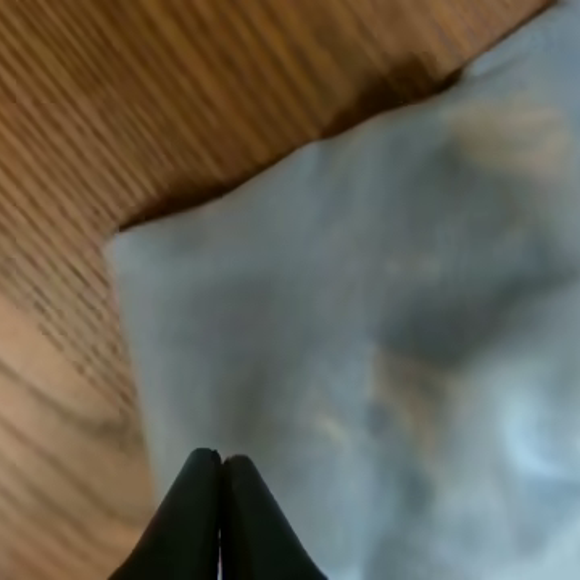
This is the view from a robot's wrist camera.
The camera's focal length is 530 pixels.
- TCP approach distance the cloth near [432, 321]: 29 millimetres
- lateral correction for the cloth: right by 46 millimetres
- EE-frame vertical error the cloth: up by 16 millimetres
